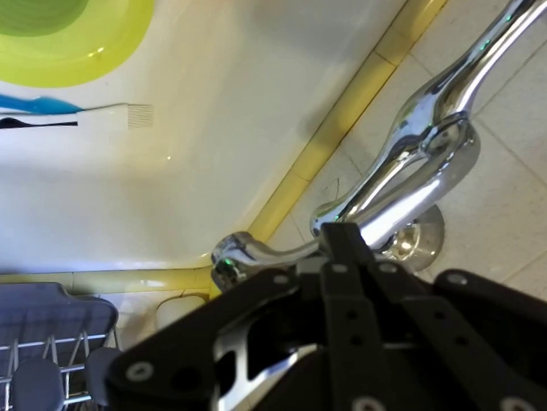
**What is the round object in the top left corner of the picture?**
A yellow-green dish

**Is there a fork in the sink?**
Yes, a fork is lying in the sink.

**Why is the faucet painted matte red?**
It isn't; it's shiny chrome.

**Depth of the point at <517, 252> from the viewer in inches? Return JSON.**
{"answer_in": 11.9}

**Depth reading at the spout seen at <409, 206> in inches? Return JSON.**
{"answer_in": 8.8}

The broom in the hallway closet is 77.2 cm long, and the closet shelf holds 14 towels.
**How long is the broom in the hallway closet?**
The broom in the hallway closet is 77.2 cm long.

